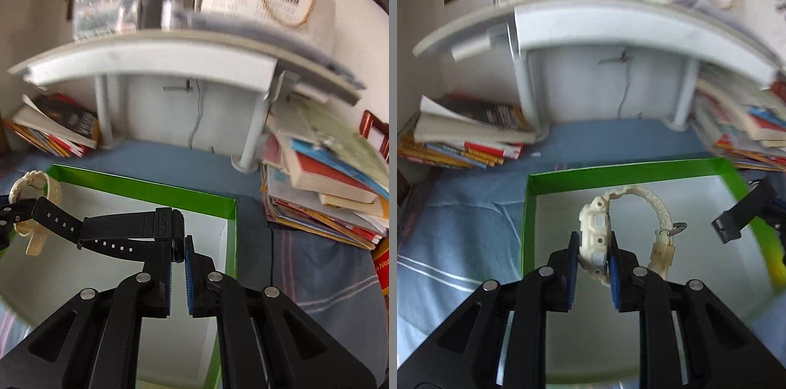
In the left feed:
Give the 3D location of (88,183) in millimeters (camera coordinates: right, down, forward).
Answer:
(-152, -16, 236)

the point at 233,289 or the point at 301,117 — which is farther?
the point at 301,117

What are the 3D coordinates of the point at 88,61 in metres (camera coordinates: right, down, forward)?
(-0.089, -0.118, 0.109)

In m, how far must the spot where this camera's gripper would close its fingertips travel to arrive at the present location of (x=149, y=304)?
0.068

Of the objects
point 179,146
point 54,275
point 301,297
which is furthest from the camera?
point 179,146

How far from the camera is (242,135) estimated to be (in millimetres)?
424

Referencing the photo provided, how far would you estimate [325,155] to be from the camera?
0.586 ft

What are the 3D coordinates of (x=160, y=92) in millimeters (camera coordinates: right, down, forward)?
(-78, -244, 385)

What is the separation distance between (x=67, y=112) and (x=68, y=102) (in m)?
0.071

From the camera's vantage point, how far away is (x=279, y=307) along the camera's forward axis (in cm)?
5.5

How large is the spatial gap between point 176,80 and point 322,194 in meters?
0.368

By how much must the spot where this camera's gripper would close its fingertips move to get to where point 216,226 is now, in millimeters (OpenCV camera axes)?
(39, 5, 108)

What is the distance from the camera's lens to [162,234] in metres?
0.105

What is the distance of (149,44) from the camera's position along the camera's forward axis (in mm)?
101

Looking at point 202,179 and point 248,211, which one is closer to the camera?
point 248,211

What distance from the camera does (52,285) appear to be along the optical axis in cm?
15.9

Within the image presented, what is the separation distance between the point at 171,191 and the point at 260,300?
0.574 ft

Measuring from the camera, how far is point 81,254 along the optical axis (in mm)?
202

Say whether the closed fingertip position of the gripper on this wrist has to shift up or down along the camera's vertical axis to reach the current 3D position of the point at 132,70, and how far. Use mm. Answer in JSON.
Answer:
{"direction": "up", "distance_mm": 136}

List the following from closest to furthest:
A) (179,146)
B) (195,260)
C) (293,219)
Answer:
1. (195,260)
2. (293,219)
3. (179,146)

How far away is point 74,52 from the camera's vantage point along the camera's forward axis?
0.333 feet

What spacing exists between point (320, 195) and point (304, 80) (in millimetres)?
156

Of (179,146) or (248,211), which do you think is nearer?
(248,211)

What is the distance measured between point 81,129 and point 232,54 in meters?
0.381

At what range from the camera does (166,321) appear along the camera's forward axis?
163 millimetres

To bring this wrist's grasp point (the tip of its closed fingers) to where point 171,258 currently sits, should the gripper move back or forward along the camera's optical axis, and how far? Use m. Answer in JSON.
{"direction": "back", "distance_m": 0.037}

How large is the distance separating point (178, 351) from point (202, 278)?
141 millimetres
